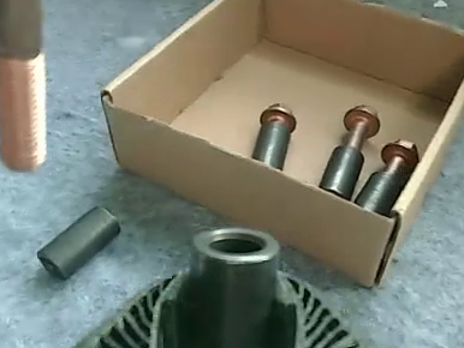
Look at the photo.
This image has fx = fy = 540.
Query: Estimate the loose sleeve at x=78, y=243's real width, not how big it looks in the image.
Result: 1.8 centimetres
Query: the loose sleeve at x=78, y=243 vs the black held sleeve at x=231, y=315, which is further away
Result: The loose sleeve
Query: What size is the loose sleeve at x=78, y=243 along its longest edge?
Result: 3.8 centimetres
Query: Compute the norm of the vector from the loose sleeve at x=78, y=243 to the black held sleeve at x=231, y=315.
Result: 15.0 centimetres
